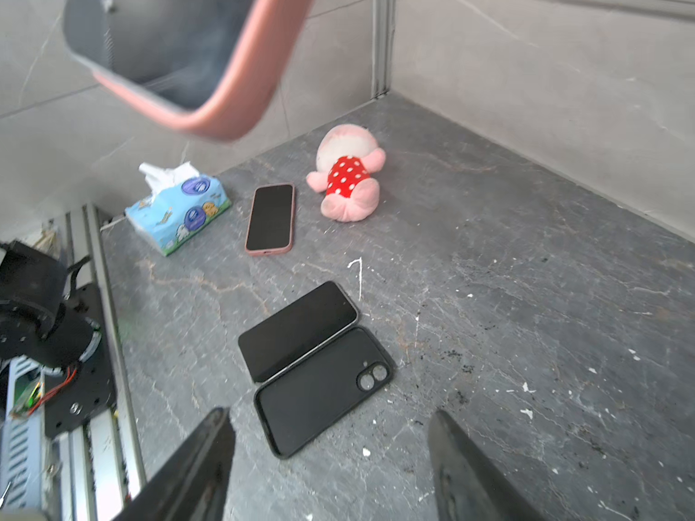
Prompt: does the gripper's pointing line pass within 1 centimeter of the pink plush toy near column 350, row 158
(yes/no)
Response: No

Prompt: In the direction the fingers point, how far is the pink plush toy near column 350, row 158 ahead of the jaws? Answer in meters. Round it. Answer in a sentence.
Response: Along the tool axis, the pink plush toy near column 350, row 158 sits beyond the tool tip by 0.44 meters.

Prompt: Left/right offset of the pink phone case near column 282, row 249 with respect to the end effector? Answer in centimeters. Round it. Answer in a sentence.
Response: The left/right displacement of the pink phone case near column 282, row 249 relative to the tool tip is 8 centimeters to the left.

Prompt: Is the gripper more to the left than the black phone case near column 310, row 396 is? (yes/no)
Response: No

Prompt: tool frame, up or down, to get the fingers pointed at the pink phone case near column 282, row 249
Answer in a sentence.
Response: To aim directly at the pink phone case near column 282, row 249, the end effector must shift, in its own frame, down.

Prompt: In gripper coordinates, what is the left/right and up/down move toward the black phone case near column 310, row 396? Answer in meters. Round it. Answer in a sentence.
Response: Aligning the claw with the black phone case near column 310, row 396 in the gripper's own frame takes 0.03 meters to the left and 0.20 meters down.

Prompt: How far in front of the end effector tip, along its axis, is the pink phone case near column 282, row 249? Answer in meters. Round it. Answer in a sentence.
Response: The fingertips would come level with the pink phone case near column 282, row 249 after a forward move of 0.35 meters.

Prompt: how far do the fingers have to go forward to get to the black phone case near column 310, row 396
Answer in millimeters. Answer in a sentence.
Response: In the pointing direction, the distance still to close between the jaws and the black phone case near column 310, row 396 is 171 millimeters.

